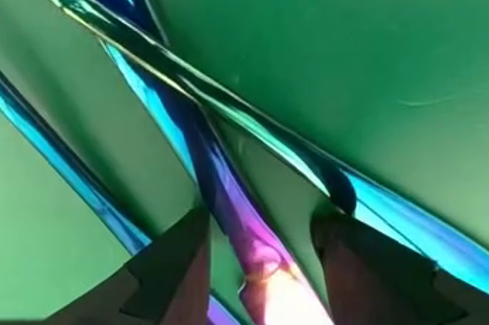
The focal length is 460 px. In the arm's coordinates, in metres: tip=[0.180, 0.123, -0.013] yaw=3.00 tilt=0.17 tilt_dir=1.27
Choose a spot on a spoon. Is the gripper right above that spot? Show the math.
Spoon: at (113, 20)
Where the gripper would land: (275, 233)
Offset right in the image ≈ -0.033 m
Offset up in the image ≈ 0.051 m
Image right, in the arm's axes = (cos(yaw), sin(yaw)) = (cos(3.00), sin(3.00)) = (-0.990, 0.141)
Image up, in the arm's axes = (-sin(yaw), cos(yaw)) = (-0.141, -0.990)
Move = offset right × image right + offset up × image up = -0.033 × (-0.990, 0.141) + 0.051 × (-0.141, -0.990) = (0.025, -0.055) m
Target = tip + move = (0.180, 0.123) + (0.025, -0.055) = (0.205, 0.068) m
Distance to move = √(0.025² + (-0.055)²) = 0.060 m
Lined up (within 0.02 m)? 0.060 ≥ 0.02, so no
